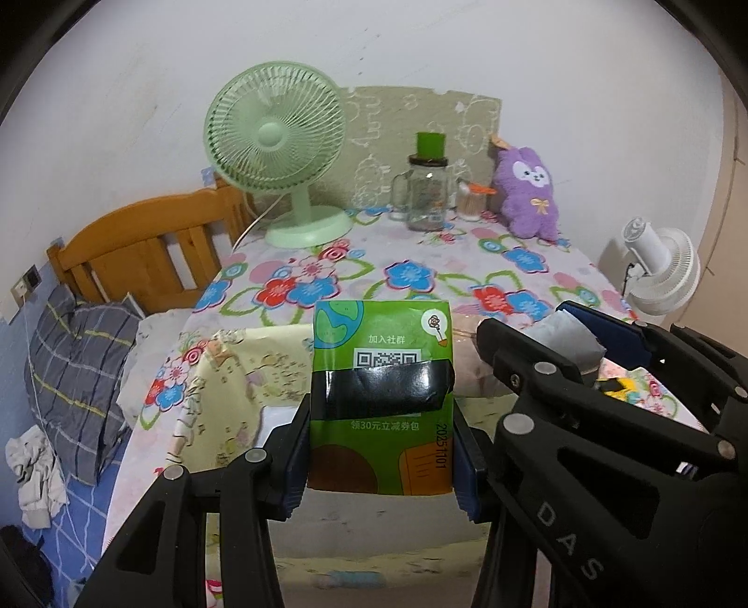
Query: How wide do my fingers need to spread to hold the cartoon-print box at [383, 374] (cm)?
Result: 5.0cm
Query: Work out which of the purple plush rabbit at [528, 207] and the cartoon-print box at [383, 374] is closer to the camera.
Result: The cartoon-print box
